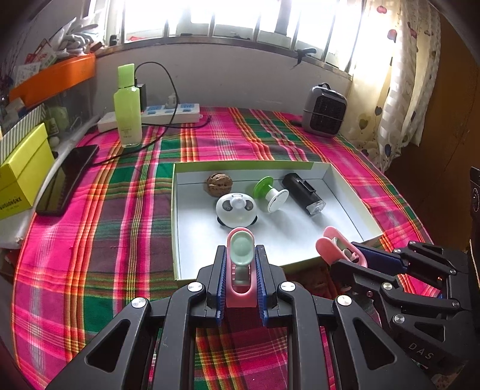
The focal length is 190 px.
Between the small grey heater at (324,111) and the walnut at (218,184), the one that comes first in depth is the walnut.
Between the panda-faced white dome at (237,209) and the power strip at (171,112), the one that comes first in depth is the panda-faced white dome.
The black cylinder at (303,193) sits 23.3 cm from the camera.
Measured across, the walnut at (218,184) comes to 3.2 cm.
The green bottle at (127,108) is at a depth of 23.6 cm.
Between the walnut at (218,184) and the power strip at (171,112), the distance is 26.2 cm.
